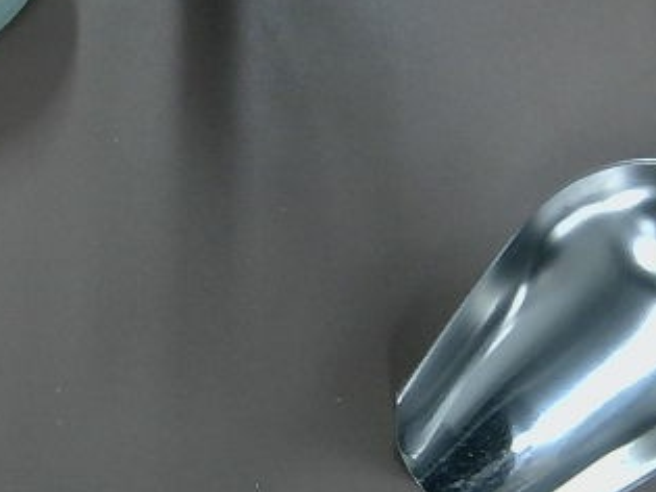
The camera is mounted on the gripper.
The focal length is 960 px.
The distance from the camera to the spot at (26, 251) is 37.3 centimeters.
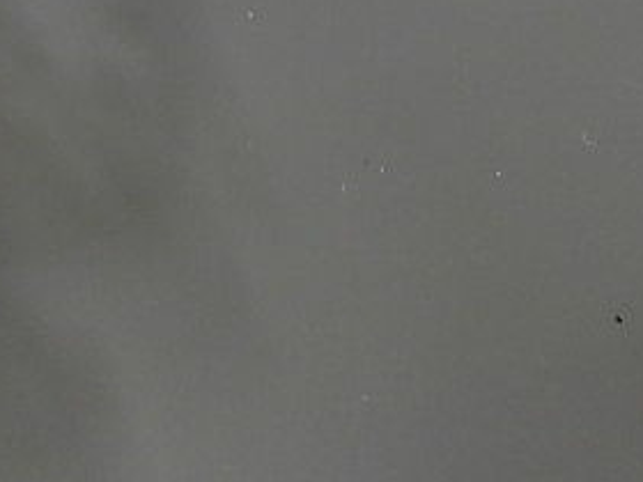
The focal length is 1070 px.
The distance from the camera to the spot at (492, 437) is 37.4 centimeters.
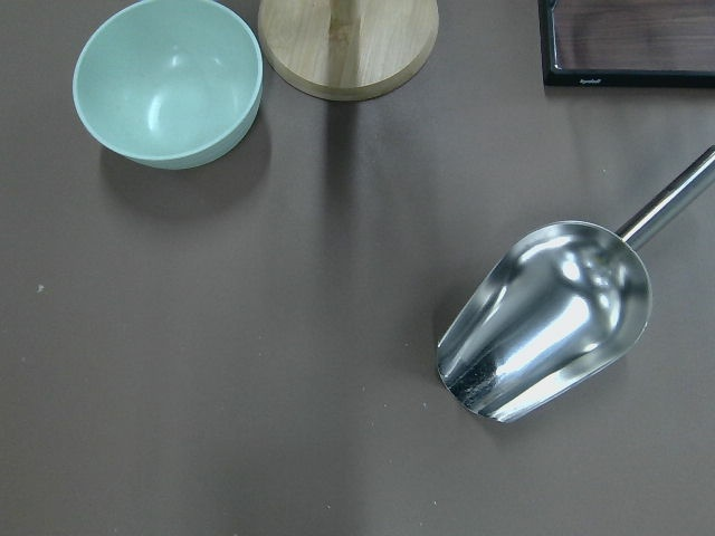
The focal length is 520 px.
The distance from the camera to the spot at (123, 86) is 39.6 centimeters.
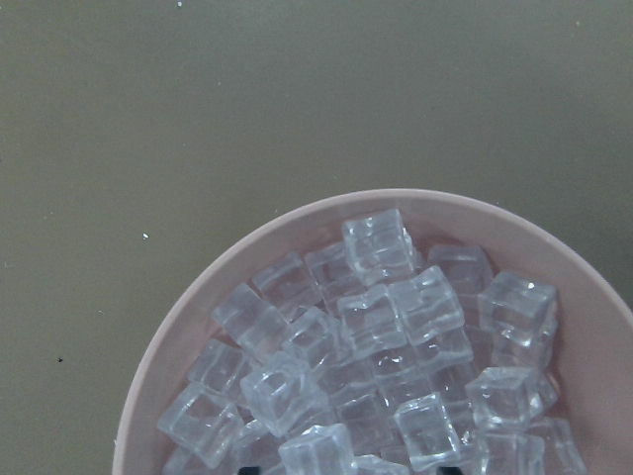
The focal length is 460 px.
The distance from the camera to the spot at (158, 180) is 27.3 centimeters.
